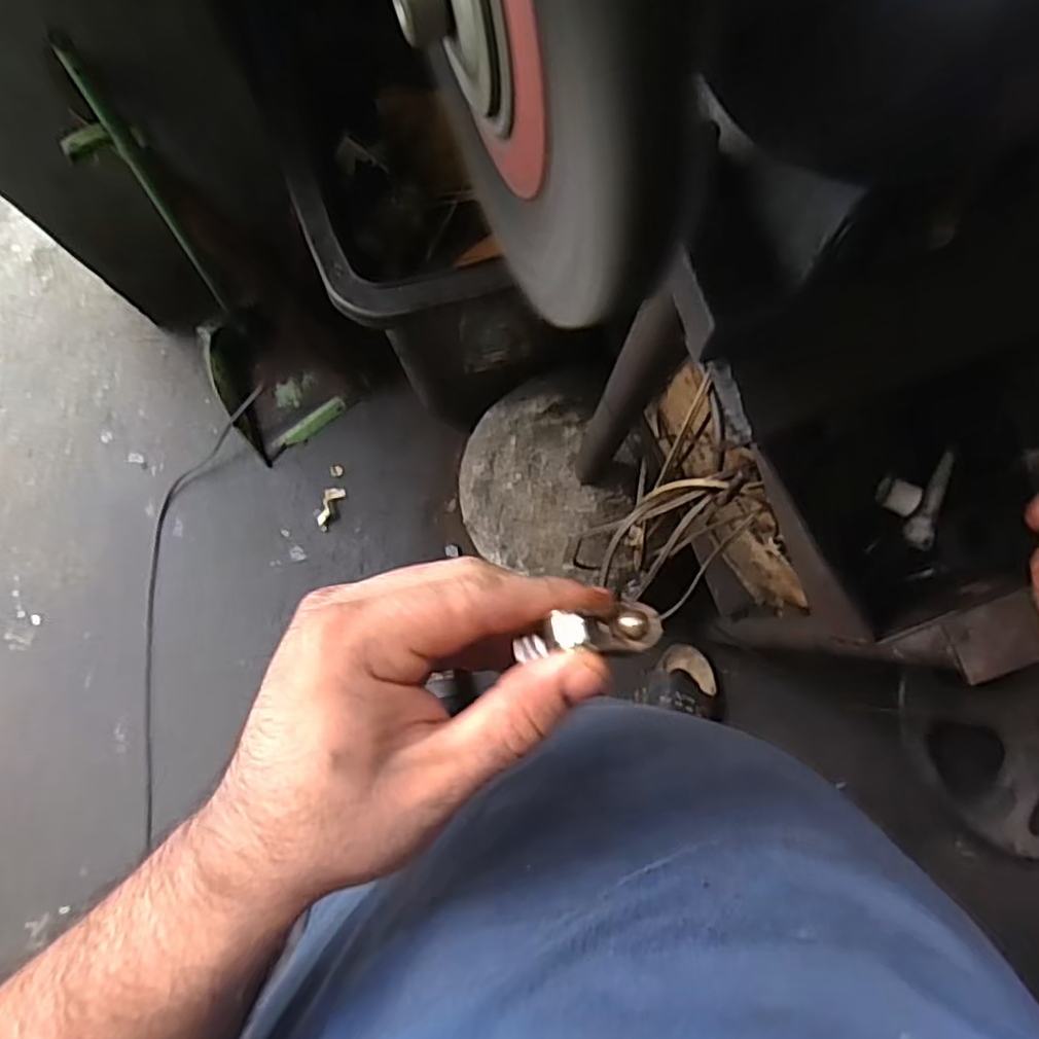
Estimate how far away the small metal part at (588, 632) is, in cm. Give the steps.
Edge pixels: (512, 643), (663, 630)
True span ≈ 4.7 cm
Span in pixels = √((663 − 512)² + (643 − 630)²) = 152 px
Focal length ≈ 710 px
Distance = focal length × true span ÷ span in pixels = 710 × 4.7 ÷ 152 = 22.0 cm
